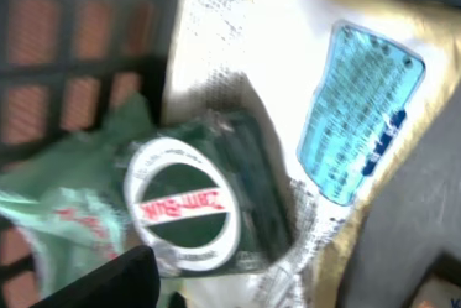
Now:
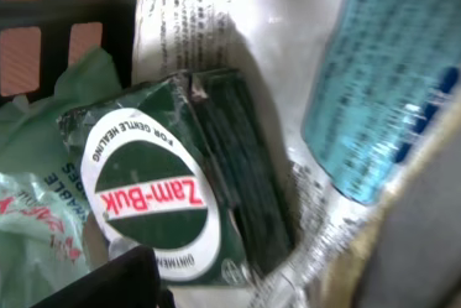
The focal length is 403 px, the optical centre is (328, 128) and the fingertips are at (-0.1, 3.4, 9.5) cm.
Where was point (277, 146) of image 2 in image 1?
[278, 166]
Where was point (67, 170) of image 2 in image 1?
[116, 186]
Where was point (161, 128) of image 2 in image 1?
[195, 152]
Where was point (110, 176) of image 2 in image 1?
[150, 190]
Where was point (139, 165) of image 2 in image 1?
[174, 181]
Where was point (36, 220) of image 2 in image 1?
[84, 229]
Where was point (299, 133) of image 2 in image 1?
[295, 156]
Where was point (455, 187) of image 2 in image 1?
[416, 198]
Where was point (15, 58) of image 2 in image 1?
[75, 102]
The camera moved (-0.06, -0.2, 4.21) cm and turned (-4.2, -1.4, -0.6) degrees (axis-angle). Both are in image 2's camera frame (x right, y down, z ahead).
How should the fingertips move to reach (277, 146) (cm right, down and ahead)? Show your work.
Same point in image 1: (278, 166)
Lens distortion: small
Without the rotation = (278, 166) rotated by (4.2, 1.4, 0.6) degrees = (288, 136)
Shift in x = 288 - 277 = 11 px
Pixels from centre = 288 - 328 = -40 px
Depth = (focal length × move right - pixels from centre × move ahead) / shift = (403 × (-0.06) - (-40) × 4.21) / 11 = (-24.18 - (-168.4)) / 11 = 144.22 / 11 = 13.1 cm
Right of the camera = (x - centre x) × depth / focal length = (277 - 328) × 13.1 / 403 = -1.7 cm
Down from the camera = (y - centre y) × depth / focal length = (146 - 128) × 13.1 / 403 = 0.6 cm
From the fingertips = (right, down, depth) - fingertips = (-1.7, 0.6, 13.1) - (-0.1, 3.4, 9.5) = (-1.6, -2.8, 3.6) cm
Would closing now pinch that exact spot? no
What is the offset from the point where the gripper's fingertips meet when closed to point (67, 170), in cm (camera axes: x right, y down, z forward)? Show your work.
Same point in image 1: (116, 186)
Lens distortion: small
Without the rotation = (116, 186) rotated by (4.2, 1.4, 0.6) degrees = (130, 153)
Shift in x = 130 - 67 = 63 px
Pixels from centre = 130 - 328 = -198 px
Depth = (focal length × move right - pixels from centre × move ahead) / shift = (403 × (-0.06) - (-198) × 4.21) / 63 = (-24.18 - (-833.58)) / 63 = 809.4 / 63 = 12.8 cm
Right of the camera ≈ -8.4 cm
Down from the camera ≈ 1.4 cm
From the fingertips = (right, down, depth) - fingertips = (-8.4, 1.4, 12.8) - (-0.1, 3.4, 9.5) = (-8.3, -2.0, 3.3) cm
Would closing now pinch that exact spot? no
